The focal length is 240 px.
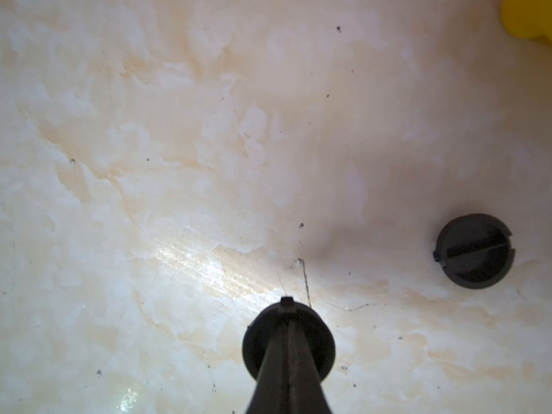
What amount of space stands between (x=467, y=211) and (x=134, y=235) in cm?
19.2

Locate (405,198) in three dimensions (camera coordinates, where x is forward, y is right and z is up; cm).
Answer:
(13.0, 7.2, 0.5)

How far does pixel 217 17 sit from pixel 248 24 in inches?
0.68

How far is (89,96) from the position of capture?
0.143 metres

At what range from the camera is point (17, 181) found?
0.508 ft

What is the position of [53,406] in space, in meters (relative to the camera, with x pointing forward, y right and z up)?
(0.172, -0.147, -0.123)

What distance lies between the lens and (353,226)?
5.33 inches

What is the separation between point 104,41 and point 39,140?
0.068 metres

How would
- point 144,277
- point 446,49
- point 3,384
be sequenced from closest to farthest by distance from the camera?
point 446,49
point 144,277
point 3,384

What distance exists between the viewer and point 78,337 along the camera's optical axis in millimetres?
163

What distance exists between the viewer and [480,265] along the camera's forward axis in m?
0.125

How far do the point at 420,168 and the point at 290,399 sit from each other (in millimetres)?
119

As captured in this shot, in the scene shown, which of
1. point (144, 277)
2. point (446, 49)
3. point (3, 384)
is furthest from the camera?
point (3, 384)

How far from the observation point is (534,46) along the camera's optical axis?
114 mm

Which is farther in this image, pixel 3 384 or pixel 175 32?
pixel 3 384

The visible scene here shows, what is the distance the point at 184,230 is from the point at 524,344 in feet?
0.672

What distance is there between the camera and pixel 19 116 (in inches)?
5.88

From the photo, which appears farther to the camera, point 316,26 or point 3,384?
point 3,384

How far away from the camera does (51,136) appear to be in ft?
0.488

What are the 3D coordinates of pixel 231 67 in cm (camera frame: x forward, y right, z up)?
(13.3, -2.4, 7.2)

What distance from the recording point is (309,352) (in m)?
0.077

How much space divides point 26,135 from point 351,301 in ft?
0.702
